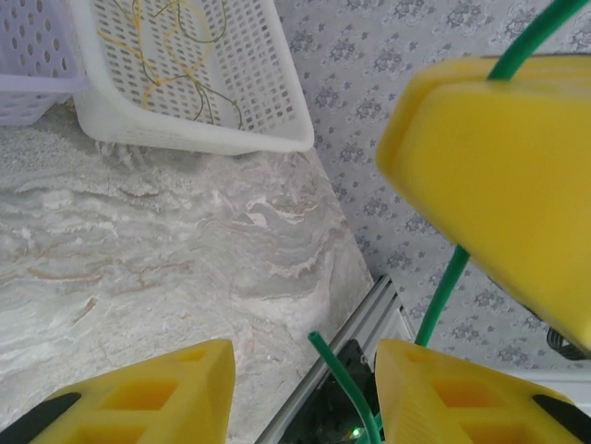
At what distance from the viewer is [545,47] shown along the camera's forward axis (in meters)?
0.507

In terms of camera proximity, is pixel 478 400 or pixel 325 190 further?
pixel 325 190

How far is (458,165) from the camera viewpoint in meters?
0.050

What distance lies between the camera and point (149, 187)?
36.1 centimetres

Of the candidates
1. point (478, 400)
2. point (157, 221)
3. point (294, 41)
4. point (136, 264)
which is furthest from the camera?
point (294, 41)

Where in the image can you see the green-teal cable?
(340, 374)

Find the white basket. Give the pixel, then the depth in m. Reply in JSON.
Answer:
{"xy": [277, 102], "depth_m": 0.453}

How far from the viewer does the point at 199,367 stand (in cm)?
7.4

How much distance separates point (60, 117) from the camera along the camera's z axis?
0.313 metres

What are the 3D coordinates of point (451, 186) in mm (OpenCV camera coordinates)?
(21, -5, 51)

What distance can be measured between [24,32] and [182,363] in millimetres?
317

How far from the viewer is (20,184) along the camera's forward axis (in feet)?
0.895

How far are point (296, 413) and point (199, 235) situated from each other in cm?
23.3

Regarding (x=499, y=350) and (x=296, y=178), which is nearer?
(x=296, y=178)

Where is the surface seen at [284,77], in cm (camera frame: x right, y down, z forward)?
(-1.9, -18.1, 45.0)

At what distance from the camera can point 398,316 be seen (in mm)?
713

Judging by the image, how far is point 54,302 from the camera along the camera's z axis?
0.267m

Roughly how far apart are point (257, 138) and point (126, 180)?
131mm

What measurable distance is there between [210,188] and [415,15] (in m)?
0.444

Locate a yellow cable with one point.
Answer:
[138, 28]
